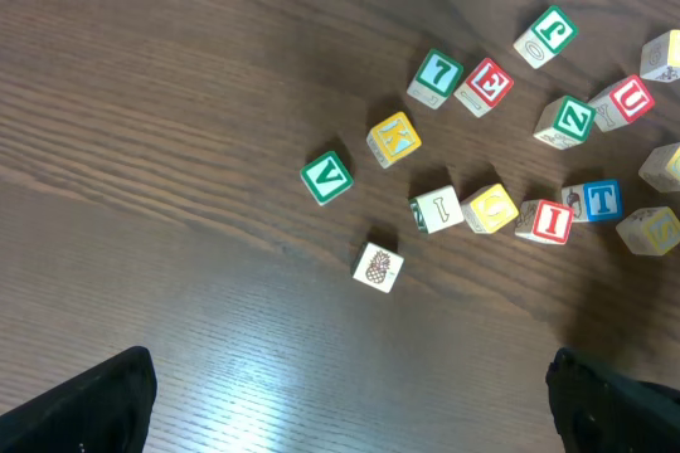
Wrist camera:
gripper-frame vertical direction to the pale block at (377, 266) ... Down.
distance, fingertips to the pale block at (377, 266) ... 21.6 centimeters.
